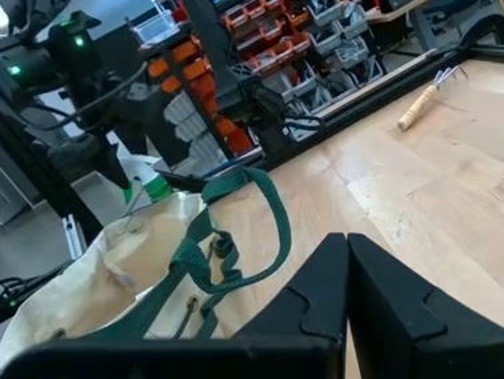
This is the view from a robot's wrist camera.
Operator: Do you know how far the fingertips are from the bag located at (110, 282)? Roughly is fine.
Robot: 31 cm
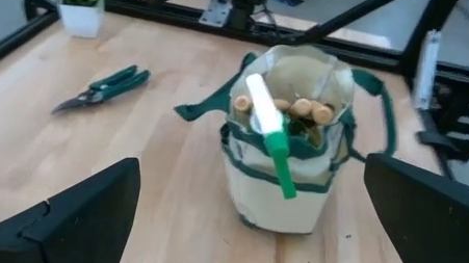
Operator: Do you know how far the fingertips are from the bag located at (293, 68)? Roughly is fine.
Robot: 34 cm
